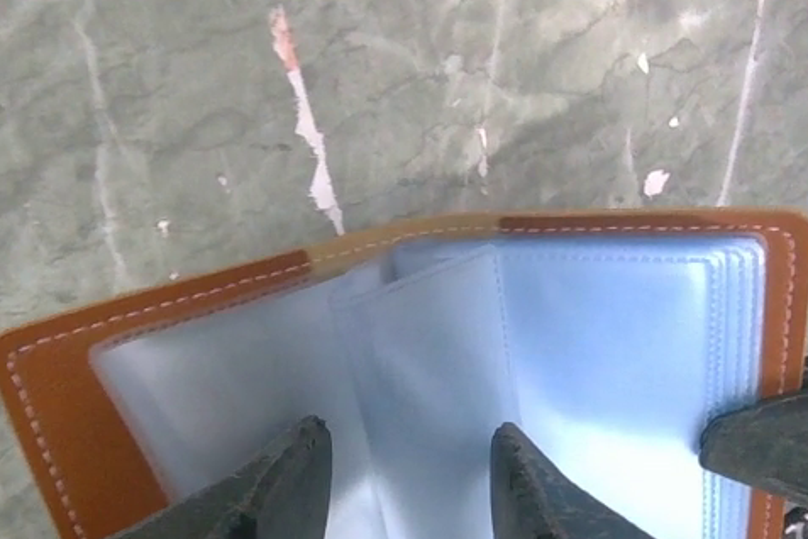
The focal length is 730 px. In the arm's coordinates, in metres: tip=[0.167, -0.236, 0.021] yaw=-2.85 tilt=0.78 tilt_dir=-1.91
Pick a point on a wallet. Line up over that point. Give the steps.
Wallet: pixel (597, 327)
Going straight down, the gripper lands at: (408, 431)
Gap right in the picture ≈ 0.030 m
Gap up in the picture ≈ 0.022 m
Picture right, in the arm's axes = (cos(yaw), sin(yaw)) = (cos(-2.85), sin(-2.85)) = (-0.958, -0.287)
Picture up, in the arm's axes = (-sin(yaw), cos(yaw)) = (0.287, -0.958)
Move = gap right · picture right + gap up · picture up = 0.030 · (-0.958, -0.287) + 0.022 · (0.287, -0.958) = (-0.022, -0.030) m
New position = tip + move = (0.167, -0.236) + (-0.022, -0.030) = (0.145, -0.266) m
Distance to move = √((-0.022)² + (-0.030)²) = 0.037 m
Lined up before the move (within 0.02 m)? 0.037 ≥ 0.02, so no
